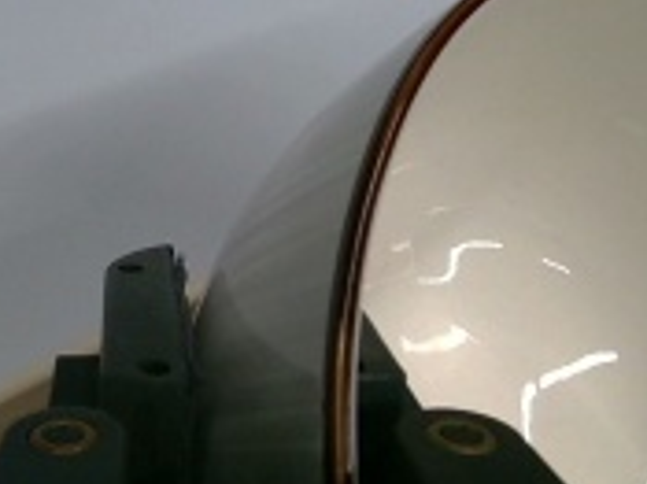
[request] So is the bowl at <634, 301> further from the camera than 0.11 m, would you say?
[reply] Yes
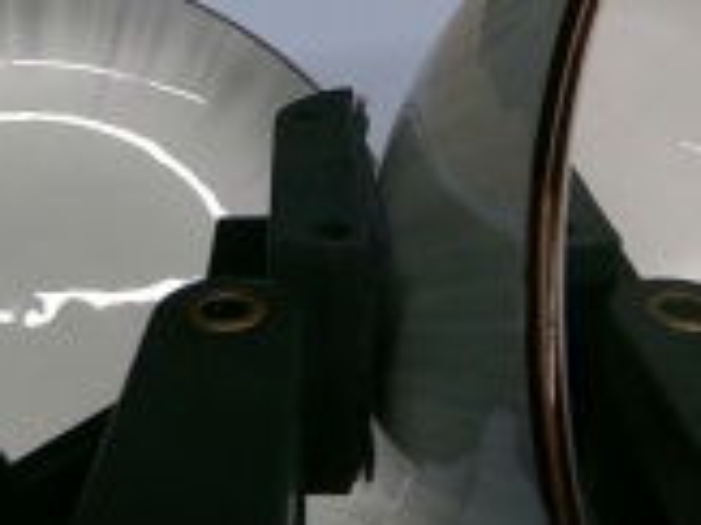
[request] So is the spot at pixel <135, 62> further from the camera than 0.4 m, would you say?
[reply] No
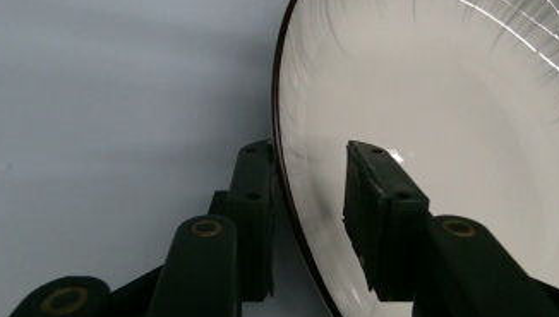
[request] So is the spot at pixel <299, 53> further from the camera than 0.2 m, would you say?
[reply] No
